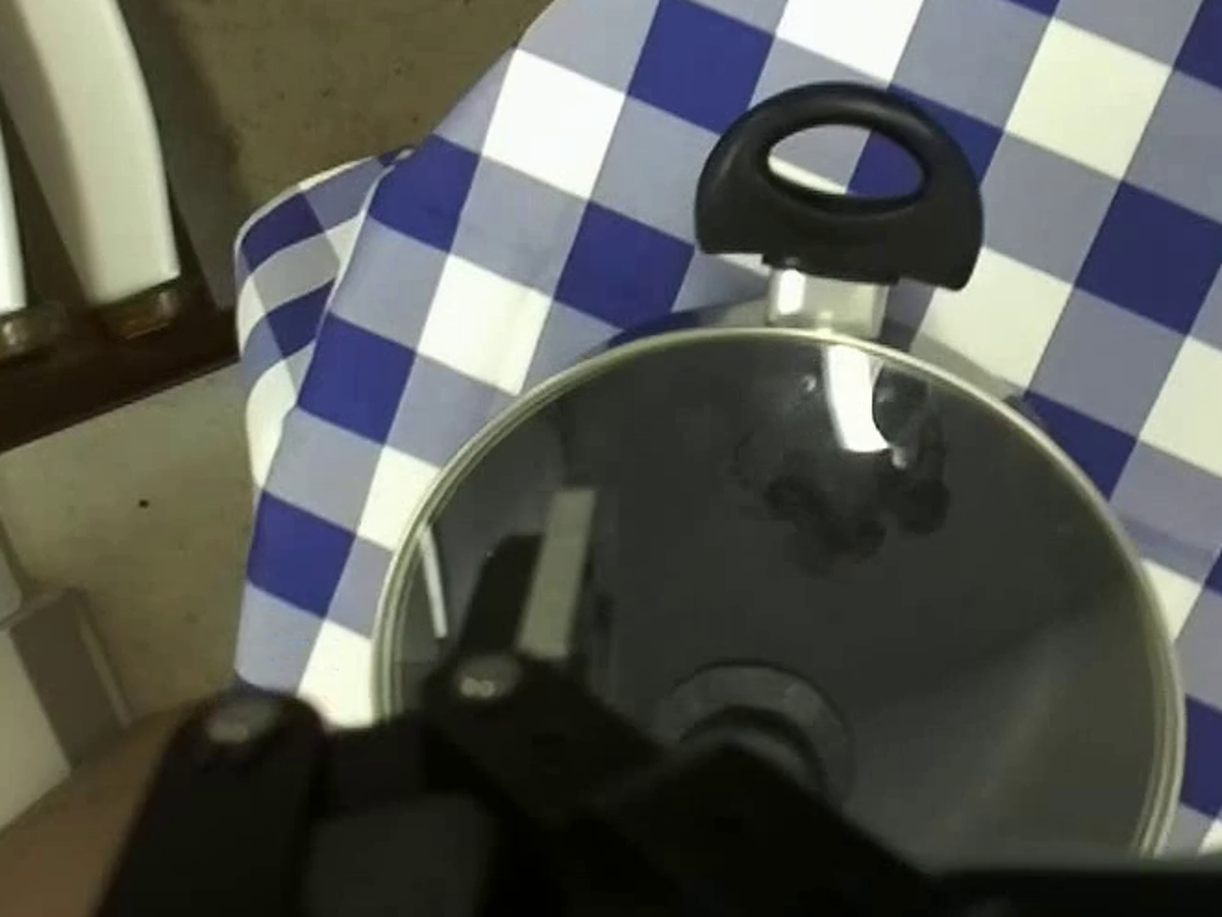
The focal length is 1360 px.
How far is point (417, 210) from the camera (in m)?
0.512
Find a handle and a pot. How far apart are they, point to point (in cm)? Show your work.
Handle: pixel (876, 241), depth ≈ 38.6 cm
Pot: pixel (835, 584), depth ≈ 40.5 cm
Difference across the image ≈ 10.1 cm
Depth difference = 40.5 - 38.6 = 1.9 cm
Straight-line distance = √(difference across the image² + depth difference²) = √(10.1² + 1.9²) = 10.3 cm
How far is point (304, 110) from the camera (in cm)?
128.3
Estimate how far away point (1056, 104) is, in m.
0.472
